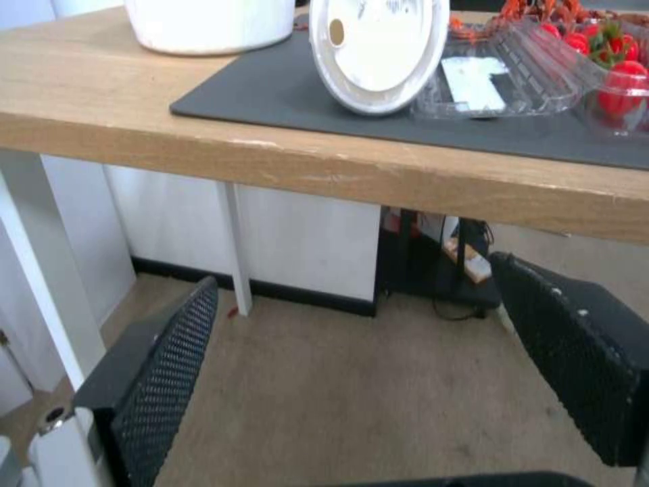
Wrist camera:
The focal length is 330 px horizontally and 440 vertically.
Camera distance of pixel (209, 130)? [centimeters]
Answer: 22.5 centimeters
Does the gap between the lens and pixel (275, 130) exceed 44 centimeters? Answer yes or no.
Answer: no
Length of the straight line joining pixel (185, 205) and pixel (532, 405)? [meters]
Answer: 1.135 meters
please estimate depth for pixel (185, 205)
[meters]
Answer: 1.056 meters
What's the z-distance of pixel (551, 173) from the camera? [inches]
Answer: 7.3 inches
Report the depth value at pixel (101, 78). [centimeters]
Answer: 30.8 centimeters
